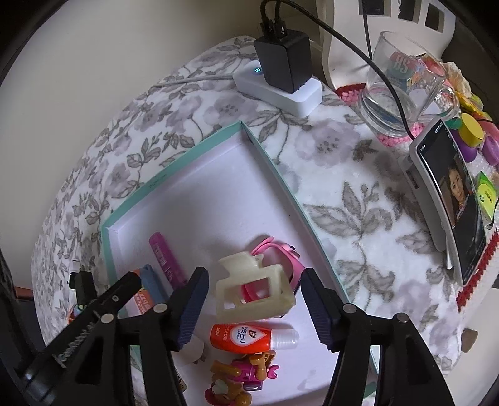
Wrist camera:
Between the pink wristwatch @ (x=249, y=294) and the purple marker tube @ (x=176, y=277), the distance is 7.8 centimetres.
